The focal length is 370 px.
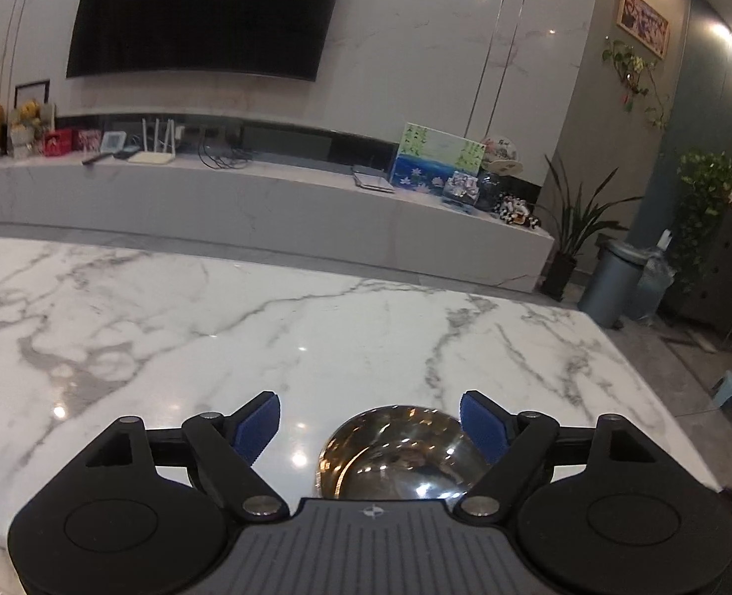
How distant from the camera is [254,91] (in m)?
1.369

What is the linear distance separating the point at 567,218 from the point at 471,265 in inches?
23.38

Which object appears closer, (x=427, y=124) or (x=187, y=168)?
(x=187, y=168)

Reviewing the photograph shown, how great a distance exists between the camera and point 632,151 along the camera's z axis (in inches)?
64.84

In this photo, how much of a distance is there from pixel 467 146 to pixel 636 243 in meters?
1.359

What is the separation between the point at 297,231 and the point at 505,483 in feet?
4.792

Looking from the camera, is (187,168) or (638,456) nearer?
(638,456)

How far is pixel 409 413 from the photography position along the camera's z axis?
0.246 metres

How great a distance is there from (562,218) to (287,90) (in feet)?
4.748

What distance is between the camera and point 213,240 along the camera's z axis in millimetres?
1429

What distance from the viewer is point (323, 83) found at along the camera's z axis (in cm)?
139.0

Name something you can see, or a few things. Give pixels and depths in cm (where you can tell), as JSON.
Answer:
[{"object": "white marble table", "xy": [215, 336], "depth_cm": 37.6}, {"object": "long marble TV bench", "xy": [265, 202], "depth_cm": 138.6}, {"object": "steel bowl", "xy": [404, 456]}]

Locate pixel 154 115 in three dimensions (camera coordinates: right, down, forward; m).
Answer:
(-0.953, -0.823, 1.329)

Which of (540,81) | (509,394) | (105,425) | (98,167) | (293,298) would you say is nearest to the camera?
(105,425)

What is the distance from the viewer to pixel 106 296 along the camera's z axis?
15.06 inches

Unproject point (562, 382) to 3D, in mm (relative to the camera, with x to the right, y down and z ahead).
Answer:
(266, 114, 444)

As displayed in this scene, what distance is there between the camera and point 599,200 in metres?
1.617

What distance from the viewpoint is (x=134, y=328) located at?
1.149 feet
